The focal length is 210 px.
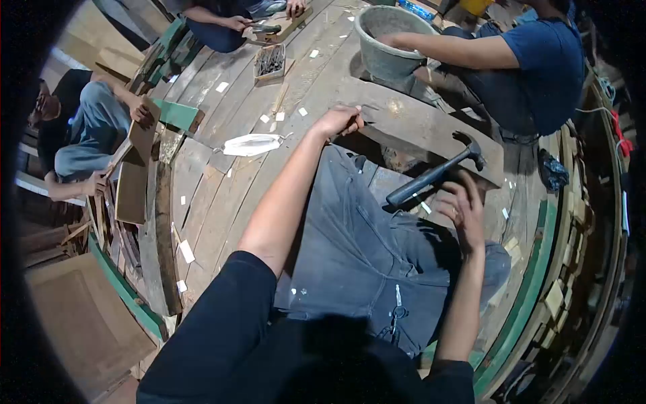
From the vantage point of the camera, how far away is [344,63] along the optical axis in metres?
0.68

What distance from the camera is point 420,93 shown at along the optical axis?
2.173 ft

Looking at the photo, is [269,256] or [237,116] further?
[237,116]

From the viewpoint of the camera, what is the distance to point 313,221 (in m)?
0.38

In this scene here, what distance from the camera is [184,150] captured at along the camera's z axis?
670 mm

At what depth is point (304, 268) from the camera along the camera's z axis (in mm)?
373

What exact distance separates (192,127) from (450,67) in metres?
1.15

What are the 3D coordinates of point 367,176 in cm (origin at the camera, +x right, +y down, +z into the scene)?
(11.2, -6.6, 61.9)

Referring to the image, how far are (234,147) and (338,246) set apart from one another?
0.49 m

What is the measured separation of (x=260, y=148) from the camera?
0.63m

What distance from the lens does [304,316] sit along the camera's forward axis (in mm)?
349

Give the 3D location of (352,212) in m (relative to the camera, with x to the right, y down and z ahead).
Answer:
(0.046, 0.028, 0.419)

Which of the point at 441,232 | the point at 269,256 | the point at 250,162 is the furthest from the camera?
the point at 250,162

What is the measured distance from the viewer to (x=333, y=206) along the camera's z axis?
381 mm

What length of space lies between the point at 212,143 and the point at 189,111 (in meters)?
0.22

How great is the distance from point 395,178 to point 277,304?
1.630 feet

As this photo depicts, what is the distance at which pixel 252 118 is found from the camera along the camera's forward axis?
26.26 inches

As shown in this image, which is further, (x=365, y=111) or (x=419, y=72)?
(x=419, y=72)

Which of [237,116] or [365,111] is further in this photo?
[237,116]

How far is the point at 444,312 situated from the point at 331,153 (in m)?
0.41

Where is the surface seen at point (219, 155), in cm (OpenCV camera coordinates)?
(-39.0, -14.9, 64.1)

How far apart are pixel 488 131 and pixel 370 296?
30.14 inches

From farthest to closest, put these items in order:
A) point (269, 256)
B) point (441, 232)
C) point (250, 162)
point (250, 162) → point (441, 232) → point (269, 256)
